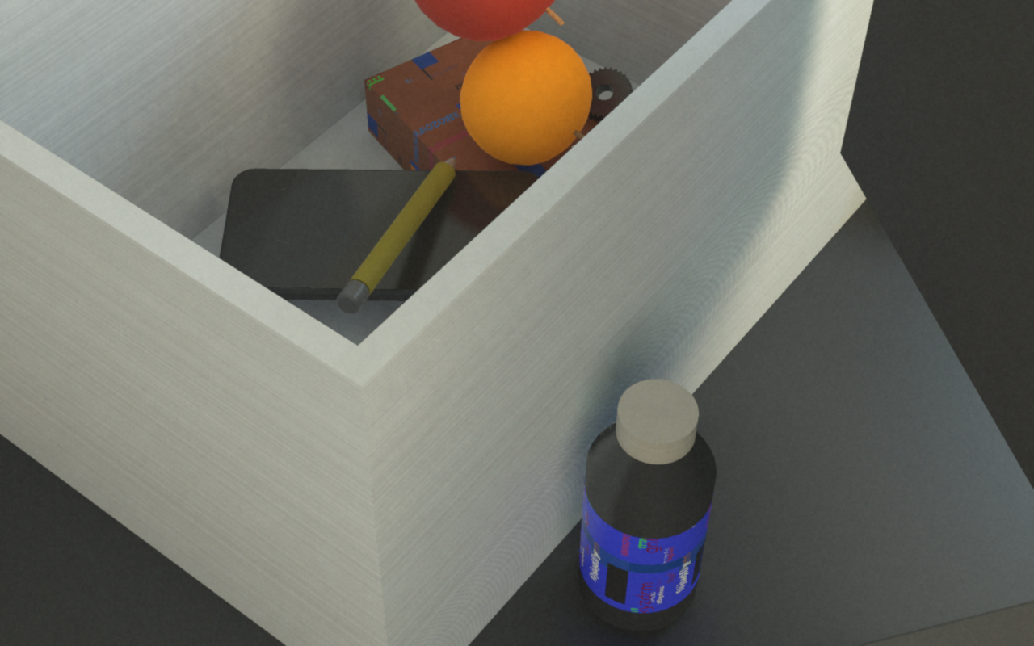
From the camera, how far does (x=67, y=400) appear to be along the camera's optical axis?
0.665 meters

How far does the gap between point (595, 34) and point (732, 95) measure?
28.5cm

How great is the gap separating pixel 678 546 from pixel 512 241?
172 mm

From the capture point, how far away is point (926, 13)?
59.7 centimetres

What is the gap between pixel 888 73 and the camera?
638 millimetres

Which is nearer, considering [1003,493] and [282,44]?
[1003,493]

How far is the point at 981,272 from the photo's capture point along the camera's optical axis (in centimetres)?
59.6

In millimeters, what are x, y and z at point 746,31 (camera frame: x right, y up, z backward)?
(84, 106, -605)

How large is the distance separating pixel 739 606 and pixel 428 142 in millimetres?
277

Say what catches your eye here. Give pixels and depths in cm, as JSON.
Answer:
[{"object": "bottle", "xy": [646, 509], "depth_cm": 62.4}, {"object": "phone", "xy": [346, 220], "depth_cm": 78.1}]

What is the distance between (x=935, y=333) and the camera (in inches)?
31.26

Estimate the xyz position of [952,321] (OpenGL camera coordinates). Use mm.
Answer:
(164, 0, -628)

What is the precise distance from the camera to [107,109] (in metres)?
0.726

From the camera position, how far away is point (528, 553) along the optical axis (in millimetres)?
690

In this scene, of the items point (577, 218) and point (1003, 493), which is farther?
point (1003, 493)

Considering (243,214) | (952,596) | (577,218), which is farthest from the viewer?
(243,214)

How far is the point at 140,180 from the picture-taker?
0.769 metres

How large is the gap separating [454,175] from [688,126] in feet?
0.670
